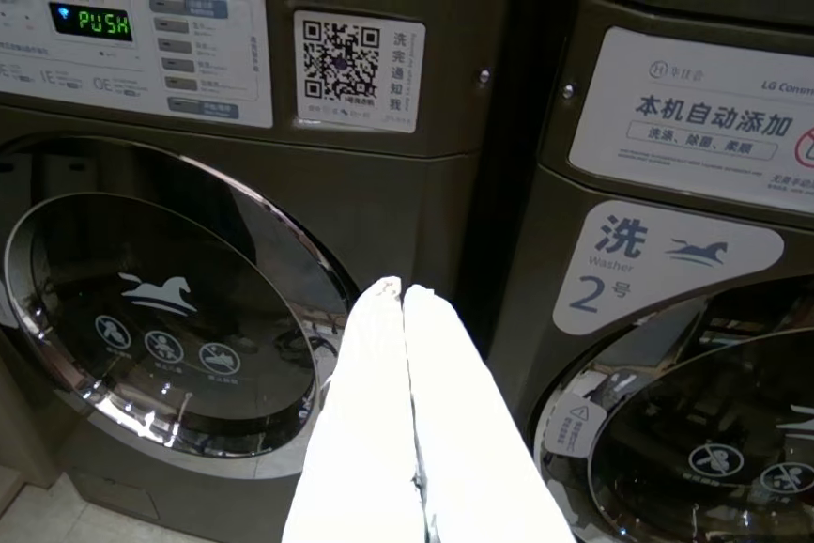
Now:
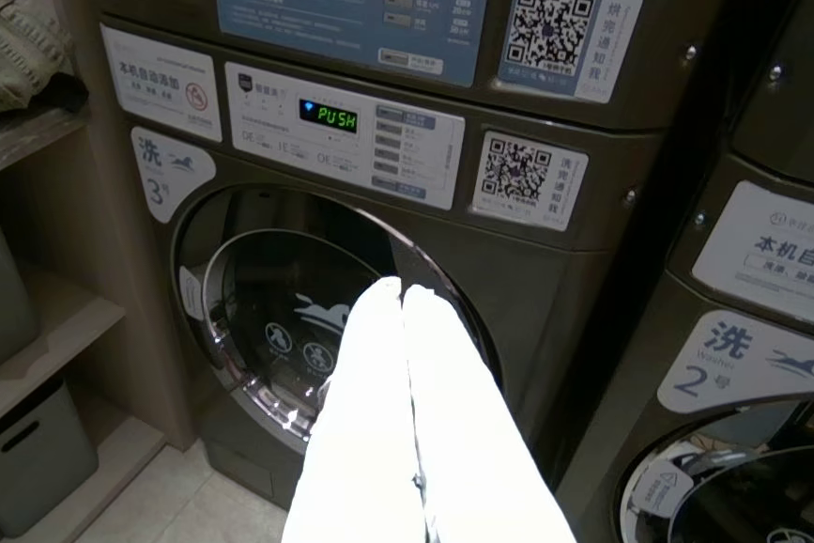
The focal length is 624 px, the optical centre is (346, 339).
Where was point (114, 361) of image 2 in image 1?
out of view
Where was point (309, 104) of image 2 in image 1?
[63, 9]
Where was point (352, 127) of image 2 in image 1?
[126, 32]
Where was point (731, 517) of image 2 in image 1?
[650, 443]
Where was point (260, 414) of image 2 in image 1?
[114, 427]
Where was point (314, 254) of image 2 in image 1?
[127, 218]
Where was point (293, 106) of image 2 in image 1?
[43, 15]
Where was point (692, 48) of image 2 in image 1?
out of view
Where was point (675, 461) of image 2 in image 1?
[583, 393]
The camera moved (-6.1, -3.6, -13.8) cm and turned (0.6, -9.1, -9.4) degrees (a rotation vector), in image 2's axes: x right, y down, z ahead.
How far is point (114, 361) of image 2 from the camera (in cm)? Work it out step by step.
Same point in image 1: out of view, so can't triangulate
Estimated depth ~ 135.9 cm
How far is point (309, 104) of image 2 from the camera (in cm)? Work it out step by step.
Same point in image 1: (63, 9)
Lens distortion: small
With the camera's turn undone = (63, 9) rotated by (-0.6, 9.1, 9.4) degrees = (229, 2)
Shift in y = 2 - 104 = -102 px
Pixels from centre = 2 - 339 = -337 px
Depth = (focal length * move down - pixels from centre * move ahead) / shift = (624 * (-3.6) - (-337) * (-13.8)) / (-102) = (-2246.4 - 4650.6) / (-102) = -6897 / (-102) = 67.6 cm
